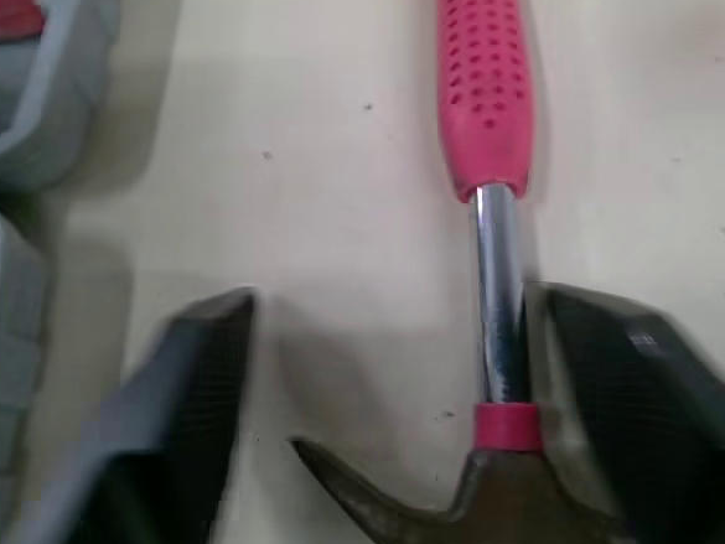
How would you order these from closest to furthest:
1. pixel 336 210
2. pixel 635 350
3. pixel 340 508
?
pixel 635 350 < pixel 340 508 < pixel 336 210

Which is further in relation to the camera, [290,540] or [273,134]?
[273,134]

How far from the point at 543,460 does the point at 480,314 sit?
31 millimetres

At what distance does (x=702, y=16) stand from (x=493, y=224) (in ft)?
0.28

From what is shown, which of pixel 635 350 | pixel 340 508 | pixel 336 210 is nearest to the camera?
pixel 635 350

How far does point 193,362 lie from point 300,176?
0.06m

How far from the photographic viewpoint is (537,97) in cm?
11.9

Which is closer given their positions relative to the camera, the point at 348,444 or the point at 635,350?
the point at 635,350

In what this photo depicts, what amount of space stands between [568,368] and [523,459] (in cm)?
1.9

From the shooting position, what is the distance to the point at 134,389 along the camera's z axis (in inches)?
2.47

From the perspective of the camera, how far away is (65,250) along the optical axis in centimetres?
11.0

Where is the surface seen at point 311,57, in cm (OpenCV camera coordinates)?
(-1.3, -5.6, 12.6)

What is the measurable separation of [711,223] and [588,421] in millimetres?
56

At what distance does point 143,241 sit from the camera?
111 mm

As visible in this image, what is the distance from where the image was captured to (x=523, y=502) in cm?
8.0

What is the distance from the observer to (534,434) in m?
0.08

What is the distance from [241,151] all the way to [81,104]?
1.61 inches

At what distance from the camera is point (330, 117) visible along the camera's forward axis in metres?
0.12

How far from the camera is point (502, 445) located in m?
0.08

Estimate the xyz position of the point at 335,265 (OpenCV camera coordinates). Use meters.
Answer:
(-0.006, -0.001, 0.108)

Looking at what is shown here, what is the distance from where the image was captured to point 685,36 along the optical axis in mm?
121

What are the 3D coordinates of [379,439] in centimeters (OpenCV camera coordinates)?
(0.3, 3.3, 9.5)

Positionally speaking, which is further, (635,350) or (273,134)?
(273,134)
